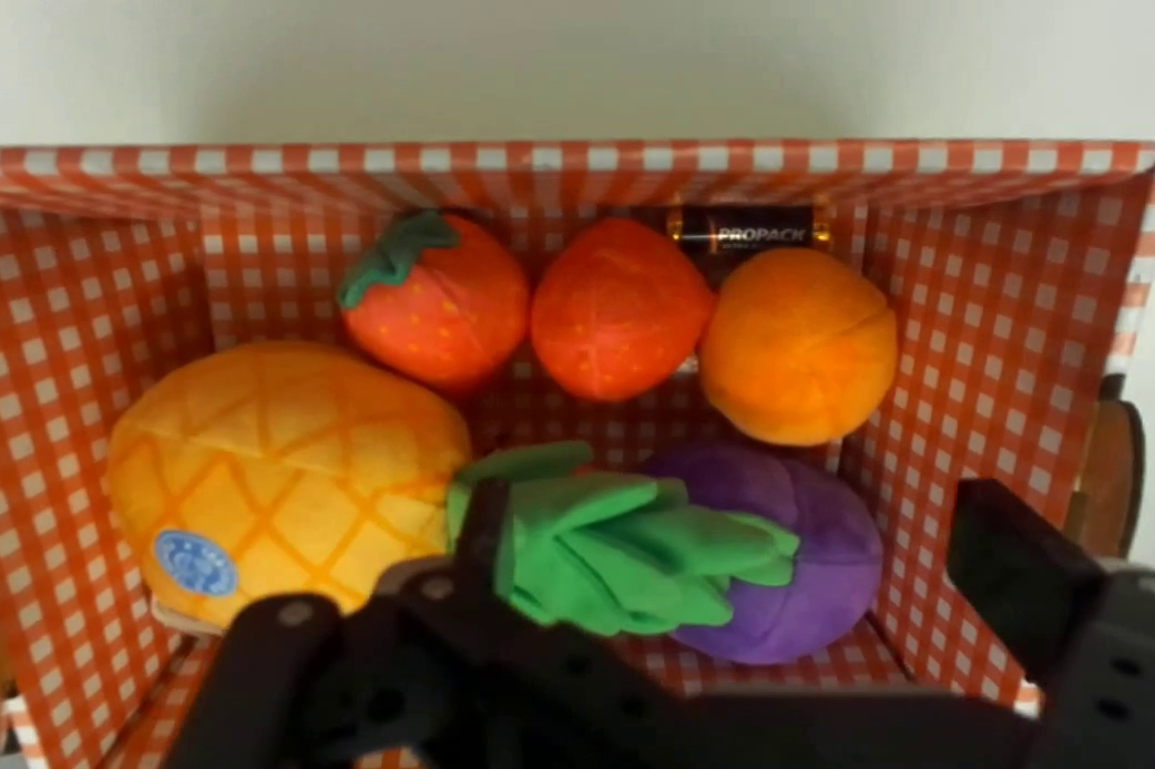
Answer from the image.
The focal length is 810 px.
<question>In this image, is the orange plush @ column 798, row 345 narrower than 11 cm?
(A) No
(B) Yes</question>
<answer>B</answer>
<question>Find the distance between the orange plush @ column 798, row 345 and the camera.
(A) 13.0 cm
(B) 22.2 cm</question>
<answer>B</answer>
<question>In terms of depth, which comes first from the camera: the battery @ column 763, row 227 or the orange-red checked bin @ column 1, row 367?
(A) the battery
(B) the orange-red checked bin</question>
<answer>B</answer>
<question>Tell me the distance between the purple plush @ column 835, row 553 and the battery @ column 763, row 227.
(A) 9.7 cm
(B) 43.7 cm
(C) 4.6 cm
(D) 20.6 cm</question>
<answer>A</answer>
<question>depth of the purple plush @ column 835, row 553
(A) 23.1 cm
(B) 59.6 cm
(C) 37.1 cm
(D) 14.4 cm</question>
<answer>A</answer>
